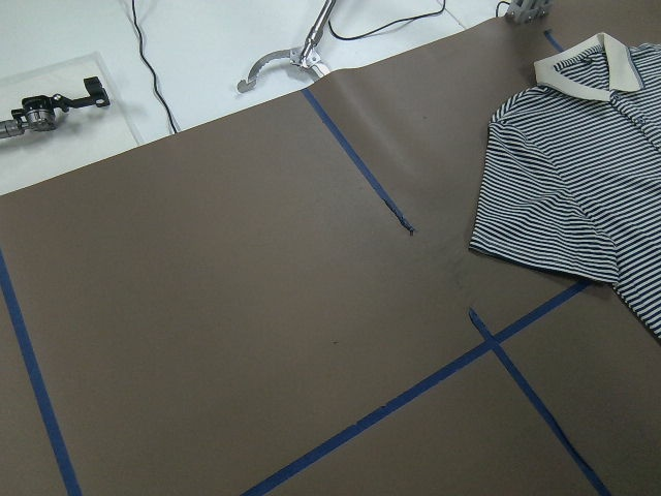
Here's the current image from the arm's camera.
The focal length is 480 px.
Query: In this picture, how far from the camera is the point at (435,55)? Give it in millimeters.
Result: 699 millimeters
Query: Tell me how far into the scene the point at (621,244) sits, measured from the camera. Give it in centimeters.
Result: 57 centimeters
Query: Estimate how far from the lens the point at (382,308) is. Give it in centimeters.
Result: 51 centimeters
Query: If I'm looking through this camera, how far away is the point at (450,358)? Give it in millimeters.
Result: 489 millimeters
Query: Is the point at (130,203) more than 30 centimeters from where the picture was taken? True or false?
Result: true
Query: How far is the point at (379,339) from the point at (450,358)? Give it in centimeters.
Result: 7 centimeters
